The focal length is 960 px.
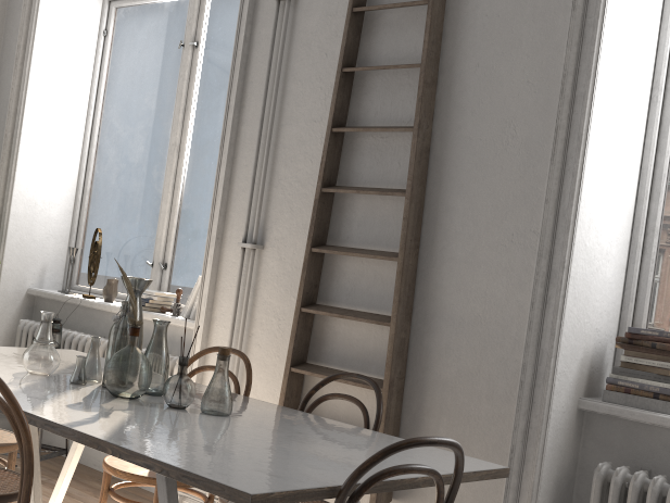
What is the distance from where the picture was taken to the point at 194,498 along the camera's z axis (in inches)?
175

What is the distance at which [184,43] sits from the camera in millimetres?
5645

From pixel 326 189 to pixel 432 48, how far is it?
2.35 feet

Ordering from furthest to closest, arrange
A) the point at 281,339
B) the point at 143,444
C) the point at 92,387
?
the point at 281,339, the point at 92,387, the point at 143,444

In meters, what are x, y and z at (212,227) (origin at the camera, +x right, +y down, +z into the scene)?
(-0.59, -0.12, 4.61)

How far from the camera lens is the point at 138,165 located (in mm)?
5827

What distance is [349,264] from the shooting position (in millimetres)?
4065

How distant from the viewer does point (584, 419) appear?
3639 millimetres

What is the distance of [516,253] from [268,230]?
1.25 meters

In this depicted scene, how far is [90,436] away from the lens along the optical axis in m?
2.37

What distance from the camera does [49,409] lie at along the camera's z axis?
2658 mm

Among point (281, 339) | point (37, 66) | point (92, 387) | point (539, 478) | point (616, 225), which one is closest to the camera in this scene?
point (92, 387)

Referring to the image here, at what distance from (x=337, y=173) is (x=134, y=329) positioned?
1.39m

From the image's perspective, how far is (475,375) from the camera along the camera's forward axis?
3.63m

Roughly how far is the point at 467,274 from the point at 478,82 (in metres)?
0.74

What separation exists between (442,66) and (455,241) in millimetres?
709

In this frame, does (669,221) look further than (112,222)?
No

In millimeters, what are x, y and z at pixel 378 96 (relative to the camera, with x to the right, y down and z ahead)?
(179, -650, 4070)

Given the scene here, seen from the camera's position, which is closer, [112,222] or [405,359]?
[405,359]

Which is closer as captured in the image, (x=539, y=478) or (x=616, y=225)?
(x=539, y=478)

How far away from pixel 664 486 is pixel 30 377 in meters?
2.16

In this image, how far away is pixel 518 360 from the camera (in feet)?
11.6

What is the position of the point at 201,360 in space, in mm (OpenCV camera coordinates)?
(-633, 515, 4525)
